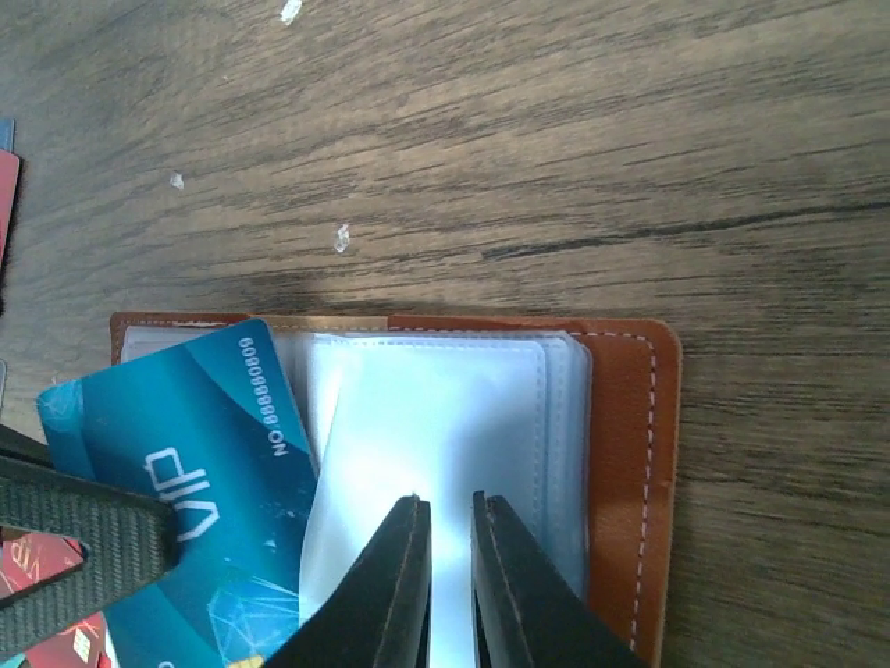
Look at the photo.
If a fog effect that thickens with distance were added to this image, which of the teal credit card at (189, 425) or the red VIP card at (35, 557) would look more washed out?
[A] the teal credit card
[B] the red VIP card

[B] the red VIP card

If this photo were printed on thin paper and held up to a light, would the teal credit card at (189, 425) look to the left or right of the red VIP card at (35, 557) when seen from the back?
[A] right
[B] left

[B] left

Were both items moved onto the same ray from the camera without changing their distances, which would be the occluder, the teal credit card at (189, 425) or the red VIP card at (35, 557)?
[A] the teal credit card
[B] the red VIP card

[A] the teal credit card

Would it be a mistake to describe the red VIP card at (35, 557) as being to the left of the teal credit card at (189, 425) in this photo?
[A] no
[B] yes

[A] no

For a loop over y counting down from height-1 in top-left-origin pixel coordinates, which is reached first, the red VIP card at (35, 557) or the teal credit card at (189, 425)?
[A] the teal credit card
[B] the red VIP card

[B] the red VIP card

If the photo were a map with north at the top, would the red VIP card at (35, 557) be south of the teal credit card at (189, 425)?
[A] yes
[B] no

[A] yes

